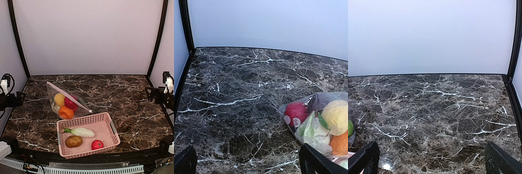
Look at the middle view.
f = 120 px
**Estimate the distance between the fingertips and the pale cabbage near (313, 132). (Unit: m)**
0.210m.

